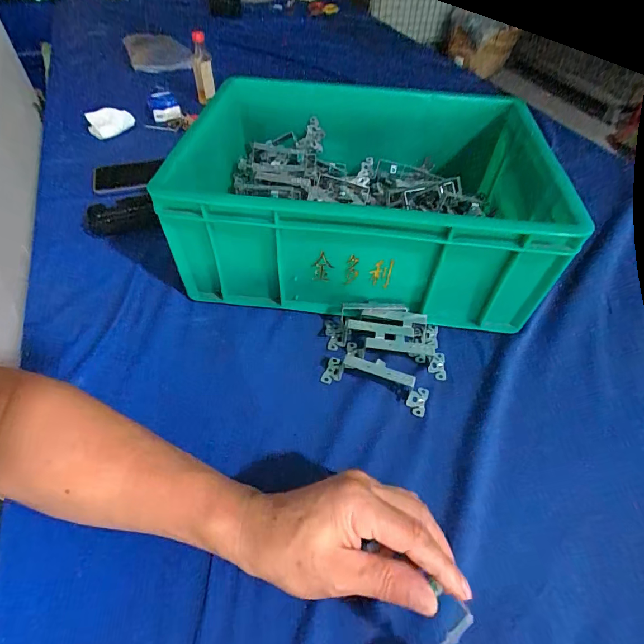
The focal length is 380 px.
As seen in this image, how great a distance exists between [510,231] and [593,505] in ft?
0.793

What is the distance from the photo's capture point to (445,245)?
357mm

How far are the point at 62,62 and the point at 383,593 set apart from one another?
1446 mm

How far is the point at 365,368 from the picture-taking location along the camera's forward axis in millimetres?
373

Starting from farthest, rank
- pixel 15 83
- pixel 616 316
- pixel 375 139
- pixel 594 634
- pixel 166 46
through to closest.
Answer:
pixel 15 83
pixel 166 46
pixel 375 139
pixel 616 316
pixel 594 634

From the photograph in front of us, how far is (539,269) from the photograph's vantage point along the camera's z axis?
36.9cm

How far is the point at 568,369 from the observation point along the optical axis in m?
0.413

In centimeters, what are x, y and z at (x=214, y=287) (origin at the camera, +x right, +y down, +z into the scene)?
(-12.4, -4.0, 44.6)

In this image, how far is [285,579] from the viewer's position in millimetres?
238

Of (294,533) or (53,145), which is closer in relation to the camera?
(294,533)

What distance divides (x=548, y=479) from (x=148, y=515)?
329 mm

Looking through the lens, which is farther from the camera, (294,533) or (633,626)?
(633,626)

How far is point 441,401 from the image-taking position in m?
0.386

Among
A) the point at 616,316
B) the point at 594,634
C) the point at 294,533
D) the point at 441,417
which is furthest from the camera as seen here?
the point at 616,316

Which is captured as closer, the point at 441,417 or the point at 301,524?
the point at 301,524

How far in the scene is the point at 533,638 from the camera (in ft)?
0.866

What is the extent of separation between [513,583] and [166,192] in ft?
1.387

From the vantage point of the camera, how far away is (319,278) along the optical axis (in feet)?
1.365

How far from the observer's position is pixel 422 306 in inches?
16.95

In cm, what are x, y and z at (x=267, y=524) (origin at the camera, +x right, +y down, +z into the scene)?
(-3.5, 13.1, 24.9)

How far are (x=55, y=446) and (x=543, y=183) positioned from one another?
1.684 feet

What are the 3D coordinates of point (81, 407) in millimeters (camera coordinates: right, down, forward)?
(-183, 65, 294)

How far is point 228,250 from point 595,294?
454mm
